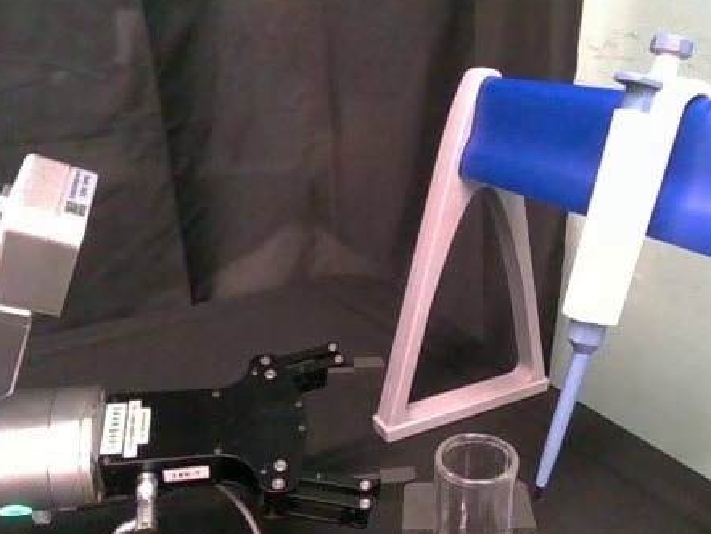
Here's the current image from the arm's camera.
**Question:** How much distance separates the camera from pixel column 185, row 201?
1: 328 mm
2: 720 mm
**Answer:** 2

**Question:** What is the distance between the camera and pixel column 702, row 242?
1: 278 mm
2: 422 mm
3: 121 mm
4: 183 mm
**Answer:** 1

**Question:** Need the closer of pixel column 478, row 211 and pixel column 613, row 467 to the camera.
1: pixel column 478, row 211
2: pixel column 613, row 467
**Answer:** 2

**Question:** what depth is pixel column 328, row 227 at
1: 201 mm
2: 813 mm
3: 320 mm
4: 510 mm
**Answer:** 2

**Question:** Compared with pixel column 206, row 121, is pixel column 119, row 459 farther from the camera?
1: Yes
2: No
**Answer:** 2

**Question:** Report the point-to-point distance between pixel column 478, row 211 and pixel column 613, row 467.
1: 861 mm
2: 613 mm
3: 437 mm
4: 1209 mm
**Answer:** 3

